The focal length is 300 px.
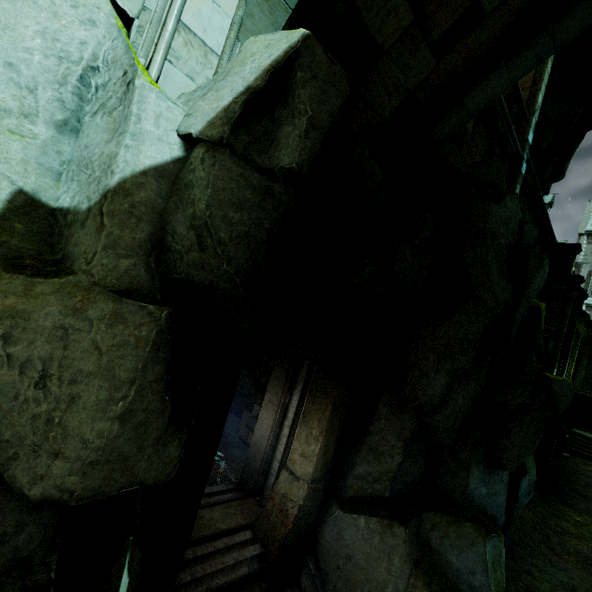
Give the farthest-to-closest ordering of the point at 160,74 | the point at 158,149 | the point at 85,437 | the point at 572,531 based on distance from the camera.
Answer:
1. the point at 572,531
2. the point at 160,74
3. the point at 158,149
4. the point at 85,437

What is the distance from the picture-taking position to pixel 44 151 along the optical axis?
7.80 ft

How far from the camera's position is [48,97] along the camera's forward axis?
236 centimetres

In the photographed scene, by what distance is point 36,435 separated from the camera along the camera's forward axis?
81.7 inches

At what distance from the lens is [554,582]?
8.20m

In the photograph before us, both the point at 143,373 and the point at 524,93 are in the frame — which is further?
the point at 524,93

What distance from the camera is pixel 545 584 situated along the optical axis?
7.96m

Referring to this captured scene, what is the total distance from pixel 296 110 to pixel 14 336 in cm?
263

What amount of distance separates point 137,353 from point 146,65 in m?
2.52

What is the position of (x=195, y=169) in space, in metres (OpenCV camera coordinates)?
(-0.79, -1.00, 2.38)

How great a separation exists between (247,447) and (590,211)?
55.6m

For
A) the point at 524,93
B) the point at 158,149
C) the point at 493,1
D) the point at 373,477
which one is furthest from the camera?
the point at 524,93

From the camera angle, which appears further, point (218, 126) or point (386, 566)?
point (386, 566)

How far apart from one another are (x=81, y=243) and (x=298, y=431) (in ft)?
15.9

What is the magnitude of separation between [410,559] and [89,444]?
17.3ft

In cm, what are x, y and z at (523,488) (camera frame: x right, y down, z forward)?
(554, 470, 726)

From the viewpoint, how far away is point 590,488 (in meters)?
14.5

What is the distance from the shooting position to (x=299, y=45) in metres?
2.32

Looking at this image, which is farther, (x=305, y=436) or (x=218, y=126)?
(x=305, y=436)

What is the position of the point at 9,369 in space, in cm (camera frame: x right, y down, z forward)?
(-192, 50, 200)

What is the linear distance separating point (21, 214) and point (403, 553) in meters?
6.64

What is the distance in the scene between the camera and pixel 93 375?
2.15 metres

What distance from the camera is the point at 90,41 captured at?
2.48 m
